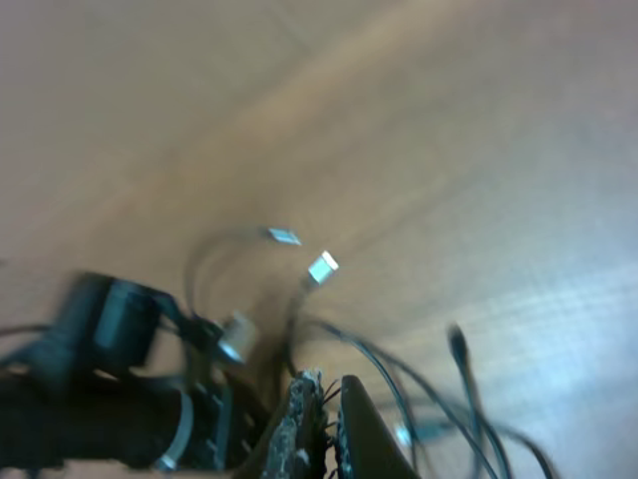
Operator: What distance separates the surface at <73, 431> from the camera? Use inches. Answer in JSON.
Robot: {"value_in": 10.9}
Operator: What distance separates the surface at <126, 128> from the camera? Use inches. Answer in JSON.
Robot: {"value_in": 25.2}
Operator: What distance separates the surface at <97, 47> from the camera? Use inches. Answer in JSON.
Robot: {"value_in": 20.3}
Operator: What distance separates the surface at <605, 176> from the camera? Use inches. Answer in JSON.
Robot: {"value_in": 12.2}
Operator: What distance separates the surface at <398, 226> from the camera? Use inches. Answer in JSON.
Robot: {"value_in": 15.8}
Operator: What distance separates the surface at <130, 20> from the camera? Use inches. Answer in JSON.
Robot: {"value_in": 19.3}
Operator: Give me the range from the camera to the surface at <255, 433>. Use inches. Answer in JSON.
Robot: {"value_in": 14.8}
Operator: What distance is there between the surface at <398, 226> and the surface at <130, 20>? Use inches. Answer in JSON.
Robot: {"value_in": 15.0}
